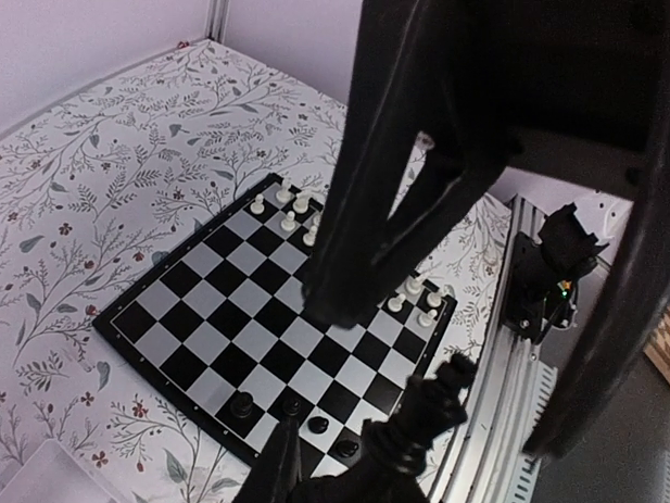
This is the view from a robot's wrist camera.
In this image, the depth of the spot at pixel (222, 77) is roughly 59 cm.
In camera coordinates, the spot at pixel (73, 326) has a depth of 29 cm.
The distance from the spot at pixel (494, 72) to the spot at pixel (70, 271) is 40 cm.
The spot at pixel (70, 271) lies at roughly 32 cm from the camera.
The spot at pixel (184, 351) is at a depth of 30 cm.
